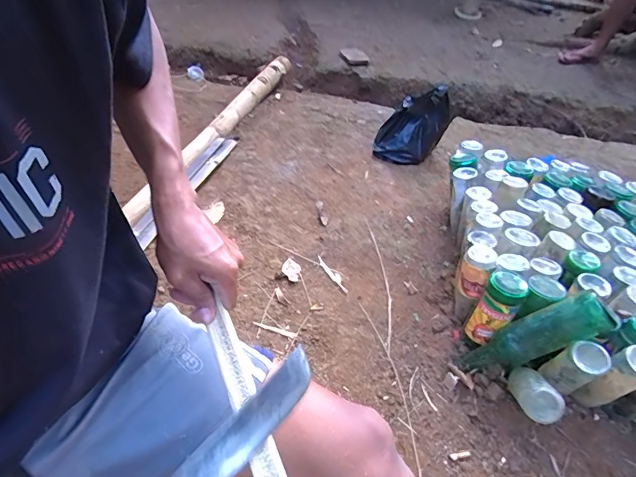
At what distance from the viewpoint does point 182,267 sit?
0.38 metres

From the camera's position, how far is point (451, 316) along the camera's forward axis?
91.3 centimetres

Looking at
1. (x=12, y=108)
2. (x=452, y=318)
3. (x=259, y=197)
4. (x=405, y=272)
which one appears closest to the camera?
(x=12, y=108)

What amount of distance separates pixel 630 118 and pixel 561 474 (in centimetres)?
200.3

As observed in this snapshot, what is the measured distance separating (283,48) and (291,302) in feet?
7.13

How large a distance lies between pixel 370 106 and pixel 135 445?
1.74m

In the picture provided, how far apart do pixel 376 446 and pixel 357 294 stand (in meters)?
0.52

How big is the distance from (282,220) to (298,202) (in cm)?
11.0

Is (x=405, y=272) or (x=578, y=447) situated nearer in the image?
(x=578, y=447)

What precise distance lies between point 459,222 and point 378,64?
1615mm

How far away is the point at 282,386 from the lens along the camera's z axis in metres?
0.37

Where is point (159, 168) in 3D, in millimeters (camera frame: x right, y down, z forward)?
(-153, -68, 388)

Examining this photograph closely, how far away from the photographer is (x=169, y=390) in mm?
425

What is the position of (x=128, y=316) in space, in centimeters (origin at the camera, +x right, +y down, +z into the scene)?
(-19.7, 8.2, 41.0)

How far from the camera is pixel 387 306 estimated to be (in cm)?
95.6

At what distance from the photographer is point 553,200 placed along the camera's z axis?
1.00 meters

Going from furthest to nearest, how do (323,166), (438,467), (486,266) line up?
(323,166) → (486,266) → (438,467)

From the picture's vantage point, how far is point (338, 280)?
1.01m

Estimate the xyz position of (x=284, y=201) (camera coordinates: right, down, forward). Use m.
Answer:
(-0.102, -0.113, 1.241)

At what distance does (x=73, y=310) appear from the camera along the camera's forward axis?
0.919ft

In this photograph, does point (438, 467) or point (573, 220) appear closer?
point (438, 467)

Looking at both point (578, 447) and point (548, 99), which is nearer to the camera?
point (578, 447)

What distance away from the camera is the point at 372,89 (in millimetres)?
2272
